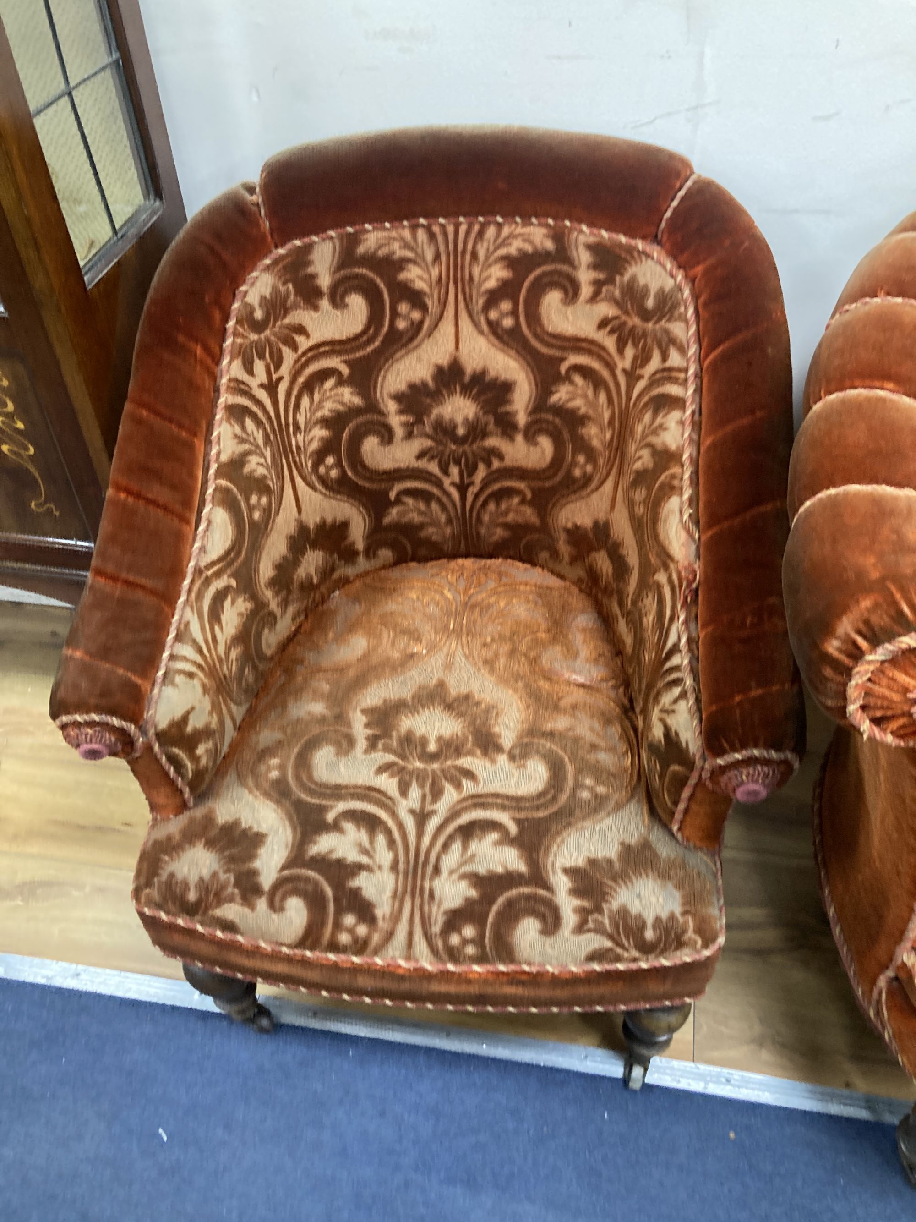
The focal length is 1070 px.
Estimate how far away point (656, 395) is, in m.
0.988
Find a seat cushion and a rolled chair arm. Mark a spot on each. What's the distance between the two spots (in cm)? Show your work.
Seat cushion: at (438, 814), depth ≈ 95.6 cm
Rolled chair arm: at (739, 510), depth ≈ 89.9 cm
Difference in the image plane ≈ 36.9 cm
Depth difference = 95.6 - 89.9 = 5.7 cm
Total distance = √(difference in the image plane² + depth difference²) = √(36.9² + 5.7²) = 37.3 cm
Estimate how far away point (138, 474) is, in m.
0.959
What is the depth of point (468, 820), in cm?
95.1
